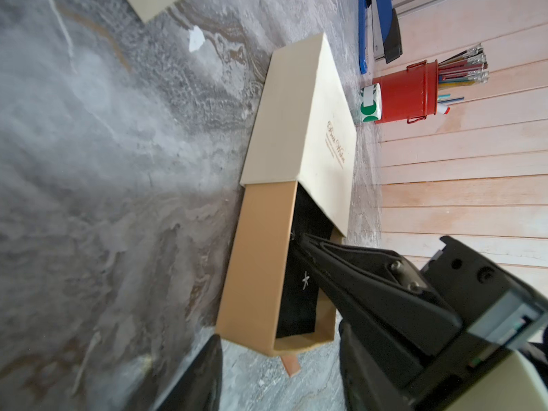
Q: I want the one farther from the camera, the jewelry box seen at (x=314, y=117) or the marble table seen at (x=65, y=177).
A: the jewelry box
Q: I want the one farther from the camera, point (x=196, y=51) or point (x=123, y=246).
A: point (x=196, y=51)
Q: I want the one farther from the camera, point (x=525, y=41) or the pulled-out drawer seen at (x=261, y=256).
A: point (x=525, y=41)
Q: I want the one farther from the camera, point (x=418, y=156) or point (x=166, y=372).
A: point (x=418, y=156)
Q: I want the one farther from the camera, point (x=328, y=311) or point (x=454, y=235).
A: point (x=454, y=235)
